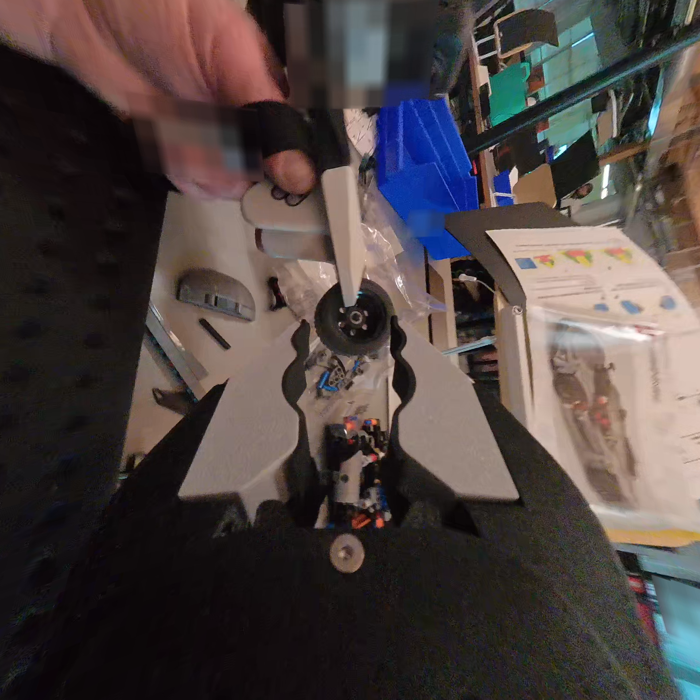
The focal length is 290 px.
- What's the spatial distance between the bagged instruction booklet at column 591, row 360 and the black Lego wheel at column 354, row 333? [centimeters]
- 37.3 cm
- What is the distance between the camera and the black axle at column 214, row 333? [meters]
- 0.233 m
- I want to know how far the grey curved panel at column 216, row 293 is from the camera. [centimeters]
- 23.2 cm
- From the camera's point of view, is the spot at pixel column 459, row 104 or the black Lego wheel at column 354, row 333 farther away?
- The spot at pixel column 459, row 104
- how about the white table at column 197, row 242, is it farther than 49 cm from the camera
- No
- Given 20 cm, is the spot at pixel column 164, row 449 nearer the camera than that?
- Yes
